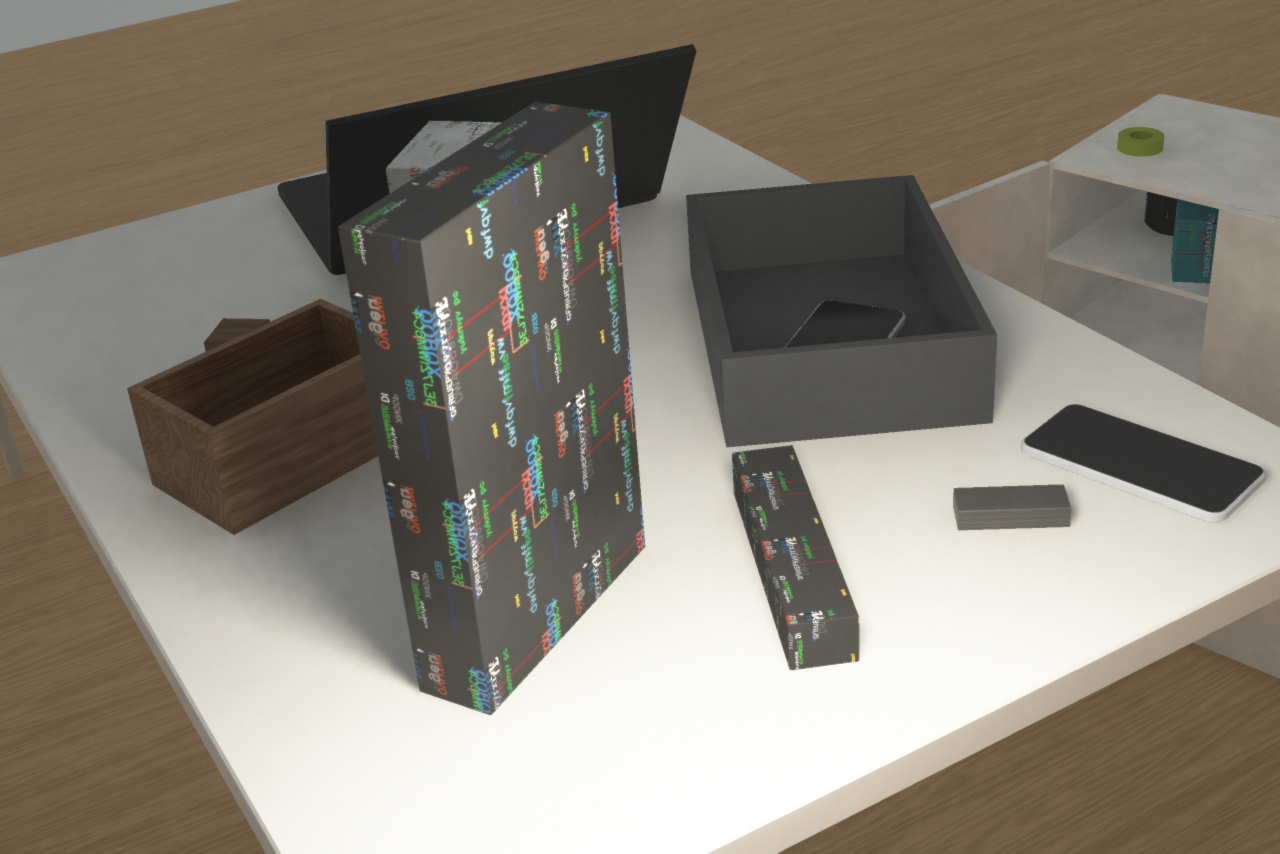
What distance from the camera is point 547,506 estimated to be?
101.3cm

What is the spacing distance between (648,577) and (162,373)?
39.9 cm

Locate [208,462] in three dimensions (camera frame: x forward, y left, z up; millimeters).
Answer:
(1169, 301, -25)

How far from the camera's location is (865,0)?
5.206 metres

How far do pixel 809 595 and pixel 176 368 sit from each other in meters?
0.512

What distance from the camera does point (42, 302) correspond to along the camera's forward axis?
154.2cm

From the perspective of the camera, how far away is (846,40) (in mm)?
4896

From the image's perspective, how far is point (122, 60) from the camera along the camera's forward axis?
5.199 meters

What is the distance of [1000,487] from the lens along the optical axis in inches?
45.22

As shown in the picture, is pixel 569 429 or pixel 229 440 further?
pixel 229 440

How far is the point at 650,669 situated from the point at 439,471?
0.204 meters

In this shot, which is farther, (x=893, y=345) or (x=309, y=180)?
(x=309, y=180)

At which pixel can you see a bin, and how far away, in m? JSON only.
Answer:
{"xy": [267, 436], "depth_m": 1.185}

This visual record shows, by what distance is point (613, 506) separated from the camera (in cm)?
108.9

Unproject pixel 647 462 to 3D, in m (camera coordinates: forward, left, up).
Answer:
(1.237, -0.006, -0.026)

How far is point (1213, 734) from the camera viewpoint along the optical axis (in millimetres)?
2311

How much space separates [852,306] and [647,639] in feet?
1.478

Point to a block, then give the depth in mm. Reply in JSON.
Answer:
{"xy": [1011, 507], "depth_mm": 1127}
